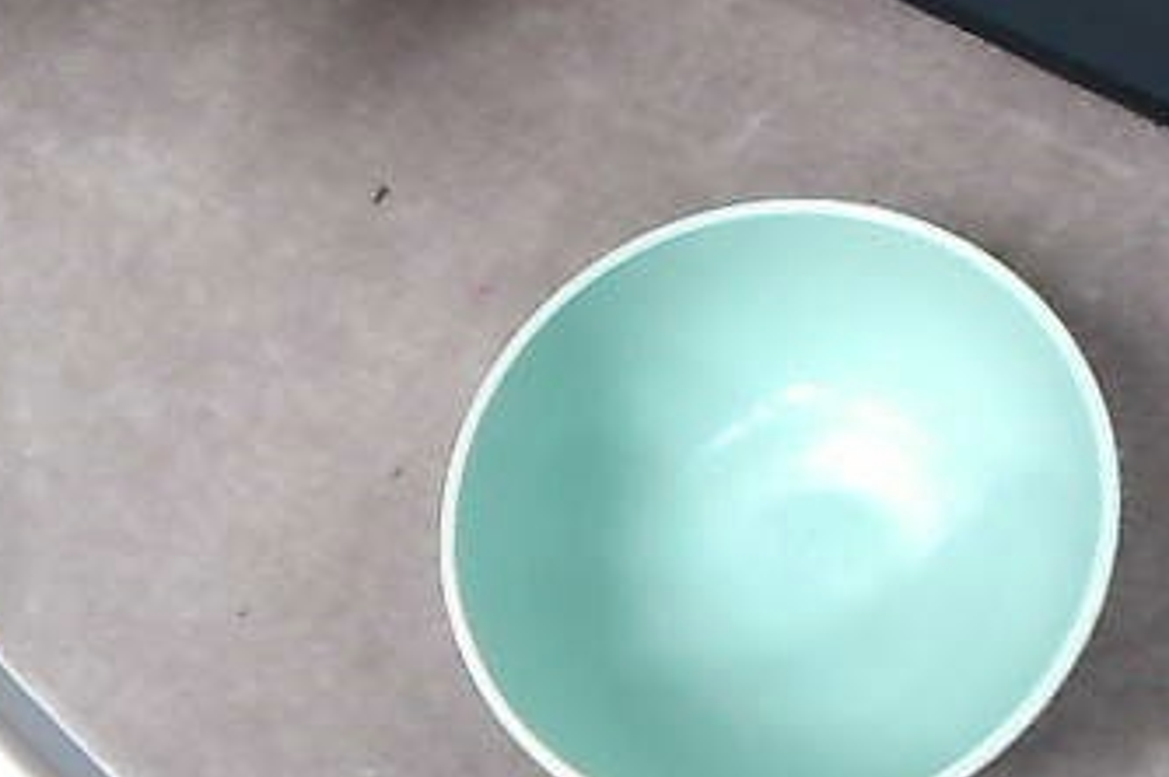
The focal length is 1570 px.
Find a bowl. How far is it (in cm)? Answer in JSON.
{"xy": [785, 519], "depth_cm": 33.3}
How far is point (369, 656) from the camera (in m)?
0.362
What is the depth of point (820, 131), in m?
0.363
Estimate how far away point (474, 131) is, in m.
0.399
